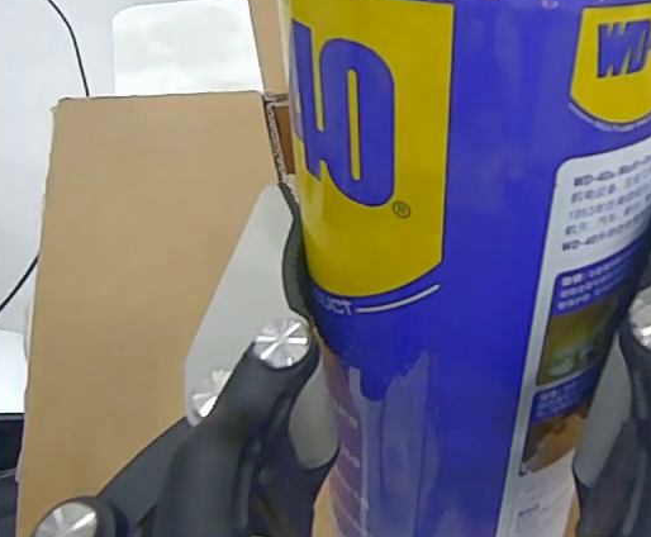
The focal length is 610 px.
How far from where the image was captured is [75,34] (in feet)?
5.369

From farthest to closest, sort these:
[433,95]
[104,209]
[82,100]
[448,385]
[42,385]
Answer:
[82,100] → [104,209] → [42,385] → [448,385] → [433,95]

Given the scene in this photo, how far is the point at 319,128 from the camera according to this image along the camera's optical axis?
0.273ft

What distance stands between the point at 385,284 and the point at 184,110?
32.0 cm

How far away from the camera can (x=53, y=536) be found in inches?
3.18

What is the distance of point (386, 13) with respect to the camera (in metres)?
0.066

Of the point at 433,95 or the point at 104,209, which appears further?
the point at 104,209

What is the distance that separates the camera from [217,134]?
367 mm

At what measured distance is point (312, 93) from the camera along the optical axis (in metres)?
0.081

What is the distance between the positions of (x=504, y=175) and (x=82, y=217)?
0.289 m

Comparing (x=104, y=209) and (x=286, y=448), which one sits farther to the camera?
(x=104, y=209)

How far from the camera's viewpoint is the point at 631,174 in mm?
76

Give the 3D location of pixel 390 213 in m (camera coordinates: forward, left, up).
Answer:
(0.082, -0.008, 0.007)

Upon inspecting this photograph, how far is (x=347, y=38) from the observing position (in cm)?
7.1

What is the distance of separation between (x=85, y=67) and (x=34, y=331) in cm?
144.5

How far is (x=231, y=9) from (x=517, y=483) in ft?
2.406

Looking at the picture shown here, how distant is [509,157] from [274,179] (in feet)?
0.938

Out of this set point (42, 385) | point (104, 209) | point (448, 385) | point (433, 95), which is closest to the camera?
point (433, 95)

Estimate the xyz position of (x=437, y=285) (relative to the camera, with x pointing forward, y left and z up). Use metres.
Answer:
(0.085, -0.015, -0.003)

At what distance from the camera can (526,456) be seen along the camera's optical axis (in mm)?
103

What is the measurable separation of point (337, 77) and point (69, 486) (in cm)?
22.2

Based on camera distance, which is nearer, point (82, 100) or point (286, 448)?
point (286, 448)

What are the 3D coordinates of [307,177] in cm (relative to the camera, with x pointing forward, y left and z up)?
(9.2, 0.3, 1.3)
